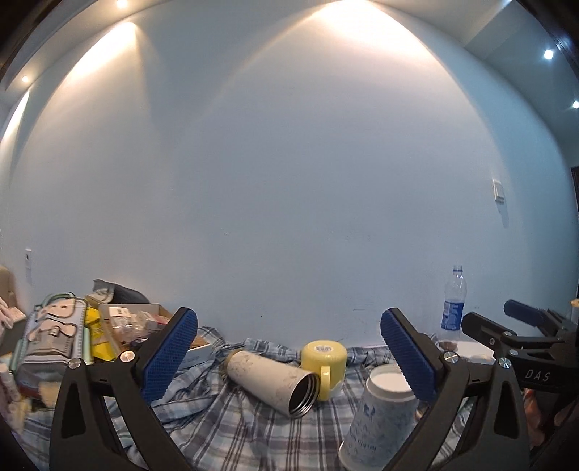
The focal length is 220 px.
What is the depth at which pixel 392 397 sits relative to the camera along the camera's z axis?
0.527 feet

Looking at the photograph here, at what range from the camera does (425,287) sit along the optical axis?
589mm

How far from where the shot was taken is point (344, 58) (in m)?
0.580

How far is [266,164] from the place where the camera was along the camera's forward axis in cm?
56.1

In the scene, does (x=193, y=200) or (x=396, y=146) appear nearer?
(x=193, y=200)

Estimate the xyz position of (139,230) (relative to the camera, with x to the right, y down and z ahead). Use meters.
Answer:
(-0.429, -0.040, 0.530)

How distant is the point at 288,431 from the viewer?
0.793ft

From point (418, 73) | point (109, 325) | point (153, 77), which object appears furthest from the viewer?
point (418, 73)

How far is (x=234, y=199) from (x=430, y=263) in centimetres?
60.6

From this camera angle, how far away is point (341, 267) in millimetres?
570

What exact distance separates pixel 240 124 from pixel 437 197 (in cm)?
64.9

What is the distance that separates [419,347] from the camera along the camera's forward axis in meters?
0.073

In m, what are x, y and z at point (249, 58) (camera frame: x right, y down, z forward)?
(-0.139, -0.641, 0.557)

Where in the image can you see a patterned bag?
[50,341]

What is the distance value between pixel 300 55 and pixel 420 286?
865 mm

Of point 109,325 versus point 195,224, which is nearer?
point 109,325

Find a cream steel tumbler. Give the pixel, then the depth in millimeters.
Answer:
(271, 380), 295 millimeters

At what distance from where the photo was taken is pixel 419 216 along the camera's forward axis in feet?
1.941

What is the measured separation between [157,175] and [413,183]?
0.763 meters
